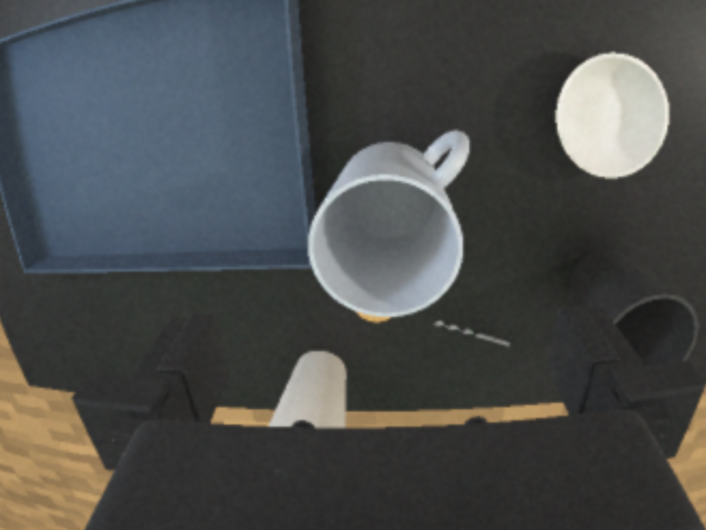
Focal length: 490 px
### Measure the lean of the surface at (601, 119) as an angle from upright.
90°

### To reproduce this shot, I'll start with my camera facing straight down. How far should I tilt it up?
26°

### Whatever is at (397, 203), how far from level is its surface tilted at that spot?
0°

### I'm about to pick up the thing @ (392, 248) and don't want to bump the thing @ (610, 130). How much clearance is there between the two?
3in

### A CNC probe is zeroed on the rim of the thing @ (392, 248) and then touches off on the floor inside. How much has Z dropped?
4in

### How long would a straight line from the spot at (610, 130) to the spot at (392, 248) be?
7in

